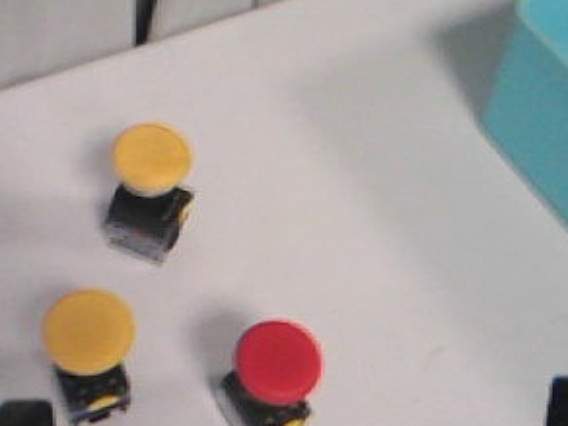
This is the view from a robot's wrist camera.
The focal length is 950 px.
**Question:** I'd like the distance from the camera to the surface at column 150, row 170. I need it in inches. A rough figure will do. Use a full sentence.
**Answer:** The range from the camera to the surface at column 150, row 170 is 18 inches.

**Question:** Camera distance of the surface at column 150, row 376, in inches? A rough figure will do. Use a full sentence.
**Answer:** From the look of it, the surface at column 150, row 376 is 19 inches from the camera.

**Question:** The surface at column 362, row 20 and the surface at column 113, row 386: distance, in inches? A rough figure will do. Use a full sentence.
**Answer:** distance from the surface at column 362, row 20 to the surface at column 113, row 386 is roughly 12 inches

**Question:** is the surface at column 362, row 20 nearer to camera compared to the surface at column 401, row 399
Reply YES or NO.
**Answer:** NO

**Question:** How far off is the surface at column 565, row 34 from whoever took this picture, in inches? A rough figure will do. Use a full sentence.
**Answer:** In this image, the depth of the surface at column 565, row 34 is roughly 23 inches.

